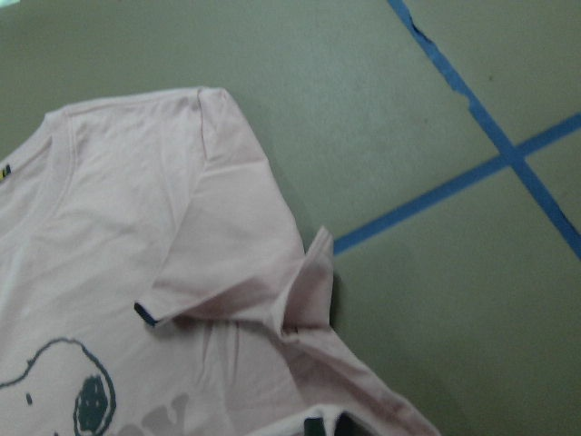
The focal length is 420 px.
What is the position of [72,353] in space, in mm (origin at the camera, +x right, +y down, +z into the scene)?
(-159, 100, 304)

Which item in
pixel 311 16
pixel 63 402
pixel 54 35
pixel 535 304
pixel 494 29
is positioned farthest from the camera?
pixel 54 35

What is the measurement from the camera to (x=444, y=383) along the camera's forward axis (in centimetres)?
24.8

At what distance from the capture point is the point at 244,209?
0.309 metres

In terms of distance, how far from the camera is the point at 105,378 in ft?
0.962

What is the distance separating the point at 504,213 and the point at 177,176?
0.771 ft

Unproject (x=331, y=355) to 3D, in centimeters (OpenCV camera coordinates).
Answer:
(2.5, 8.7, 26.3)

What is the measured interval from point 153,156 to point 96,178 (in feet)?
0.180

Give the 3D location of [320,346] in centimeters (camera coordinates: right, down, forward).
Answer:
(1.9, 8.2, 26.6)

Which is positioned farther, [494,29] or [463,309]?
[494,29]

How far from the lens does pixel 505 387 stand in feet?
0.790

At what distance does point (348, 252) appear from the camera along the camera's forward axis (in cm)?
28.5

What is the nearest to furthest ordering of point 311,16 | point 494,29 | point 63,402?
point 63,402 → point 494,29 → point 311,16

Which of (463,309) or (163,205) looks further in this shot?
(163,205)

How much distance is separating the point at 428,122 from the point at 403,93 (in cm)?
3.1

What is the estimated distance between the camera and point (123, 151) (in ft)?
1.157

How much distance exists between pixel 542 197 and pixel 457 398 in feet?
0.449

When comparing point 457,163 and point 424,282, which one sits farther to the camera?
point 457,163

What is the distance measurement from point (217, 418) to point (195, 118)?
225 mm

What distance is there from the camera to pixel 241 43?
1.198 ft

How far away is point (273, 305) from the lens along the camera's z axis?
27.7 centimetres

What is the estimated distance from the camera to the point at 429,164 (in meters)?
0.293

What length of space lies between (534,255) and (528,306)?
0.105 feet
